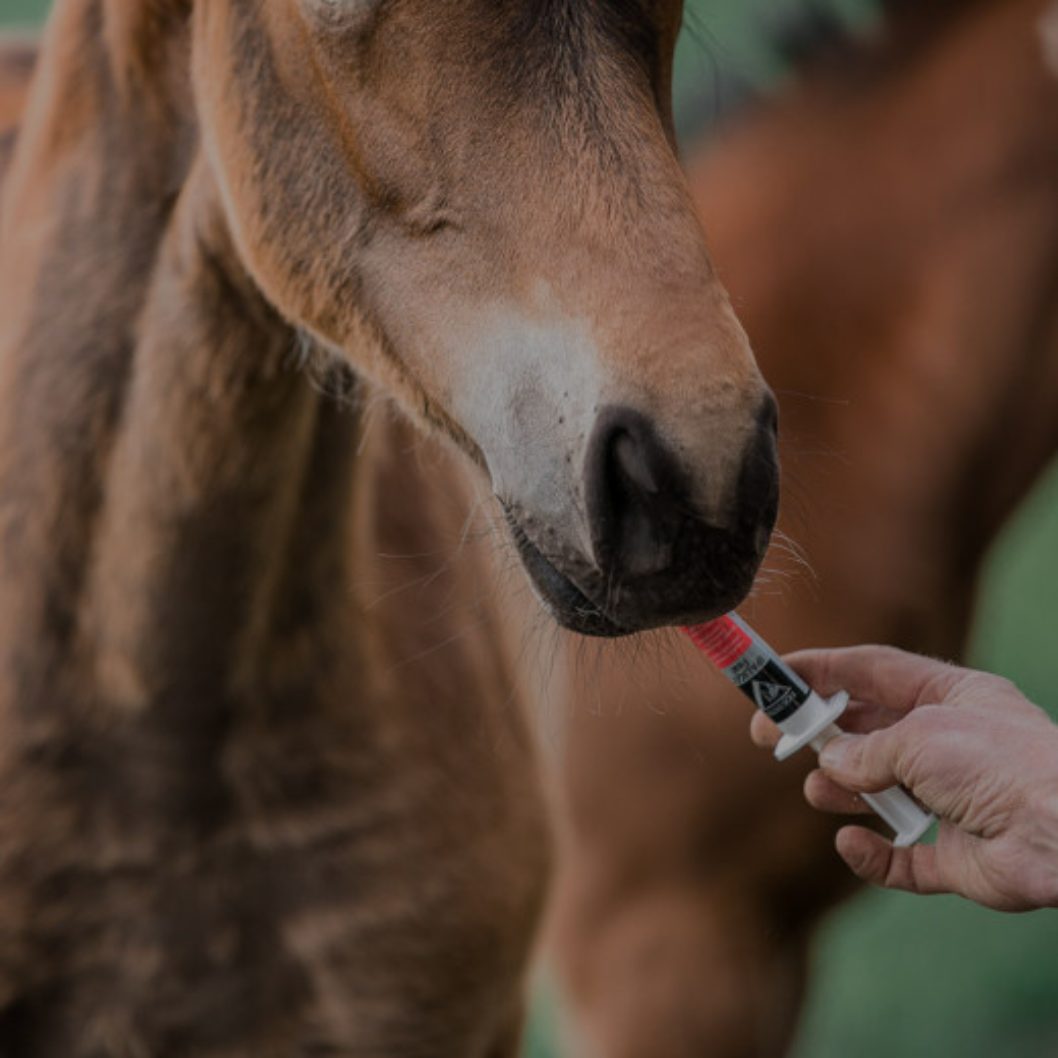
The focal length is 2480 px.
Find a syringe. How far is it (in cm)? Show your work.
Position in the image: (796, 711)
Endpoints: (707, 621), (924, 833)
Size in pixels = sqrt((924 - 707)**2 + (833 - 621)**2) = 303 px
Actual size ~ 12.5 cm
Distance from the camera = focal length * actual size / size in pixels = 2480 * 12.5 / 303 = 102.3 cm
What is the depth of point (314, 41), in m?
1.032
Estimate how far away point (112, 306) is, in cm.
114.6
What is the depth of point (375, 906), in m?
1.206
